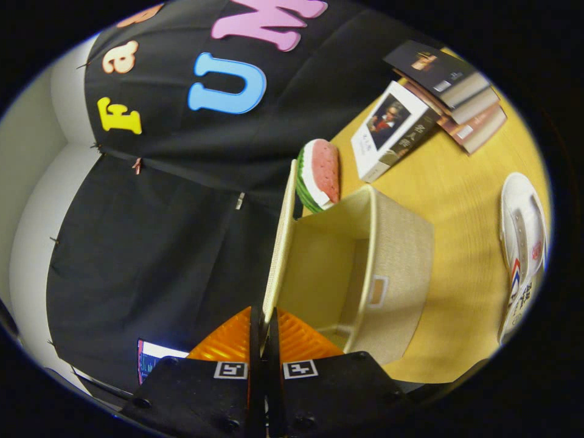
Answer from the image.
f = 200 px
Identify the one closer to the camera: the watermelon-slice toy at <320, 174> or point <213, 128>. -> The watermelon-slice toy at <320, 174>, it seems.
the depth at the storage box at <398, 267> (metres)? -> About 0.203 m.
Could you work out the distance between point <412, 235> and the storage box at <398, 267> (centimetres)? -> Close to 6.3 cm.
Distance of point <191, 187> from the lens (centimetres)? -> Somewhere near 107.3 cm.
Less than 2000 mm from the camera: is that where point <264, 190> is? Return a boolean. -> true
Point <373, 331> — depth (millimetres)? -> Approximately 170 mm.
